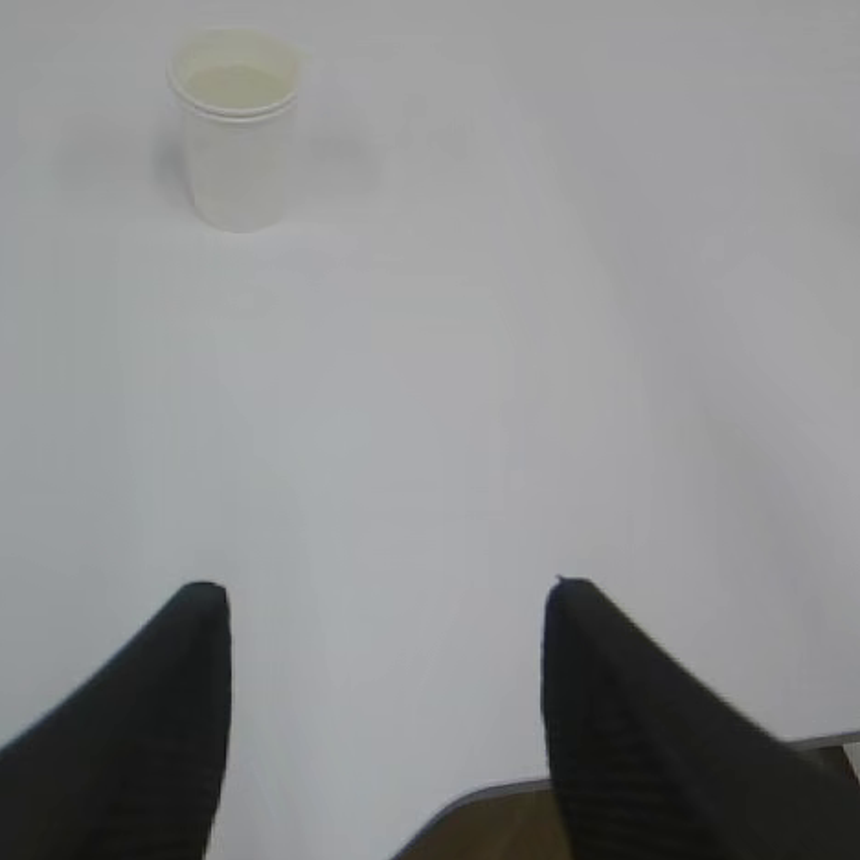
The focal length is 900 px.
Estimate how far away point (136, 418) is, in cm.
42.4
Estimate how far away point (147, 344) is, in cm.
45.3
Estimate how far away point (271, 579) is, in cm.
37.9
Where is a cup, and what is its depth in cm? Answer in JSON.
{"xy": [234, 78], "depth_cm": 48.8}
